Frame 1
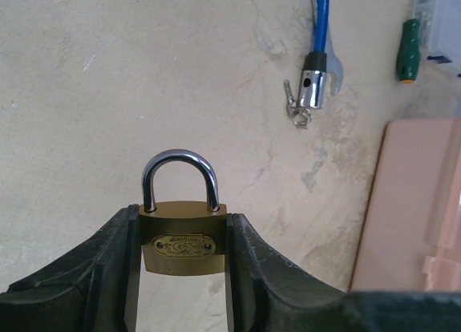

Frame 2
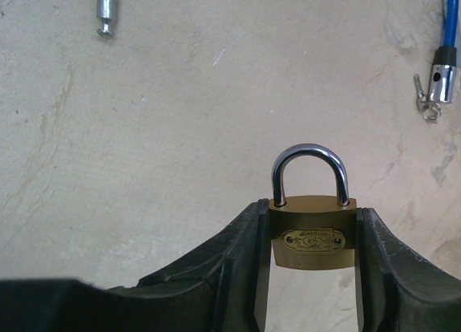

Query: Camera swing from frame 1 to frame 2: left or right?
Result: left
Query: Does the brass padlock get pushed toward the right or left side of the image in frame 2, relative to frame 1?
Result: right
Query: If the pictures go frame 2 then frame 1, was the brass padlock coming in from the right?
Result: yes
